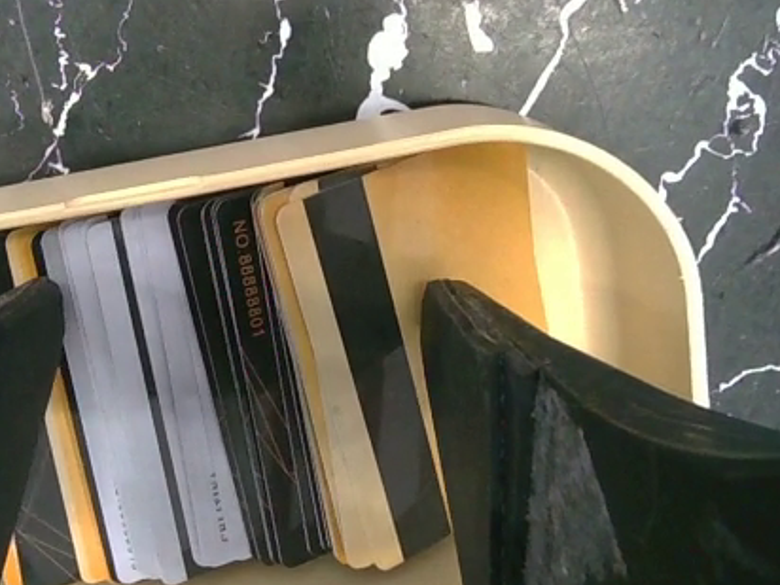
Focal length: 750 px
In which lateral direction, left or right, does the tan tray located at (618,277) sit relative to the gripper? Right
